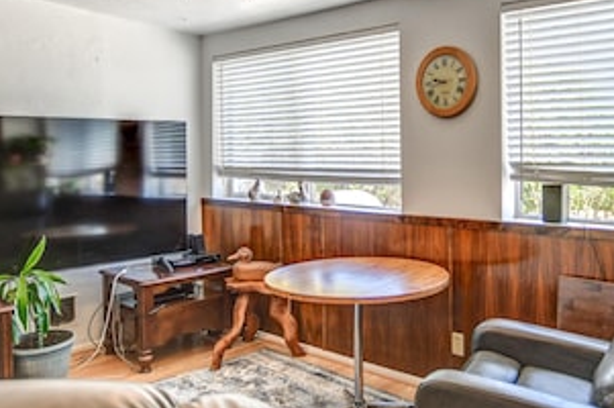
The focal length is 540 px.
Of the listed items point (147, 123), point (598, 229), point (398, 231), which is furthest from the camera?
point (147, 123)

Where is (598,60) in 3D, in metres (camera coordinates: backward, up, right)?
(-2.48, 0.73, 1.50)

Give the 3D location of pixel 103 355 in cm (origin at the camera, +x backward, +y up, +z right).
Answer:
(-415, -102, -136)

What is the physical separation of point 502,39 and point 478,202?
94cm

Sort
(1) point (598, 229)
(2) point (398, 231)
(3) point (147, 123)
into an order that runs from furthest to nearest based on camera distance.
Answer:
1. (3) point (147, 123)
2. (2) point (398, 231)
3. (1) point (598, 229)

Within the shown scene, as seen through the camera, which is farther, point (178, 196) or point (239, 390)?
point (178, 196)

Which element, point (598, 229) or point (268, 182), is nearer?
point (598, 229)

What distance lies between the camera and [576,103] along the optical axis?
8.47 feet

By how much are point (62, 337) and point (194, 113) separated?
200 centimetres

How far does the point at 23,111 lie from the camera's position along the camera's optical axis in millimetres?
3774

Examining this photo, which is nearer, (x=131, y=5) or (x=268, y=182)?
(x=131, y=5)

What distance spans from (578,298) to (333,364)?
5.60 feet

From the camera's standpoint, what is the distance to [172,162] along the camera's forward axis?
425 cm

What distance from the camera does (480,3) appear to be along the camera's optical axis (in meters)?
2.87

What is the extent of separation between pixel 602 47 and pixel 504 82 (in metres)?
0.54

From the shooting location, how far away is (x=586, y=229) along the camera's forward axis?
2.49m

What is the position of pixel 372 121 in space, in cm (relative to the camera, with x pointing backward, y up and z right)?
(-353, 57, 46)

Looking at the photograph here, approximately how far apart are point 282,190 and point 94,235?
1329 mm

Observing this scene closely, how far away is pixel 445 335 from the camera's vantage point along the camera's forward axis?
3.12m

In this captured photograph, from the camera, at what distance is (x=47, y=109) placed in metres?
3.87

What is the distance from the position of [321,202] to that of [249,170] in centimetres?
94

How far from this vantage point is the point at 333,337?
3.74 m

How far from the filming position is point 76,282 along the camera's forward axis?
4092 mm
